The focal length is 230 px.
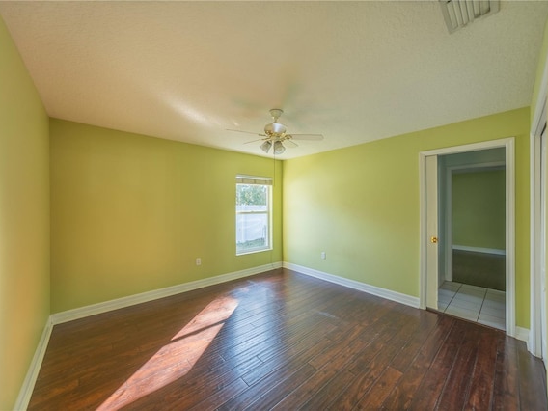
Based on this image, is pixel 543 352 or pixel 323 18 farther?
pixel 543 352

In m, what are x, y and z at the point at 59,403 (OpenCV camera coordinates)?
(-1.55, 1.43, 1.70)

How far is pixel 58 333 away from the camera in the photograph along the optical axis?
2.60 m

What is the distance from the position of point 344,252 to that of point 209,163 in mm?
2893

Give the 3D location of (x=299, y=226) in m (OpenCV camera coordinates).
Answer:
(0.56, 0.45, 4.89)

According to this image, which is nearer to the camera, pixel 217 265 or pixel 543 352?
pixel 543 352

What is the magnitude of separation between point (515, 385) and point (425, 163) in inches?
95.4

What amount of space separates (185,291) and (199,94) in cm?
303

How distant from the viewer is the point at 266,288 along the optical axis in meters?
3.90

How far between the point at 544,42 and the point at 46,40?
10.1 ft

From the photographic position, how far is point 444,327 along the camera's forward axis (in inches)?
102

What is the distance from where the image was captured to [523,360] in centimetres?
203

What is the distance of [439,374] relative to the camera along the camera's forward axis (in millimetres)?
1885

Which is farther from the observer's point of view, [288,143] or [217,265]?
[217,265]

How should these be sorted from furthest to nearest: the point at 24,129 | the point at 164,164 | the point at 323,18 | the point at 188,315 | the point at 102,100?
the point at 164,164 > the point at 188,315 > the point at 102,100 > the point at 24,129 > the point at 323,18

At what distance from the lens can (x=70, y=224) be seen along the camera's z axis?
2.93m

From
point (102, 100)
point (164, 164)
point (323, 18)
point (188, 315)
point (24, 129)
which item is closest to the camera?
point (323, 18)

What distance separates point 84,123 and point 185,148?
4.21 ft

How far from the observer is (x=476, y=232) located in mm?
6822

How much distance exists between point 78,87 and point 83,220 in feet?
5.58

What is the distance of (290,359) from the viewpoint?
2111mm

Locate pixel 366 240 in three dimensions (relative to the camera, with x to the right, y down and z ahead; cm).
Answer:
(153, 58, 373)

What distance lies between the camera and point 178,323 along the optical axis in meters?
2.79
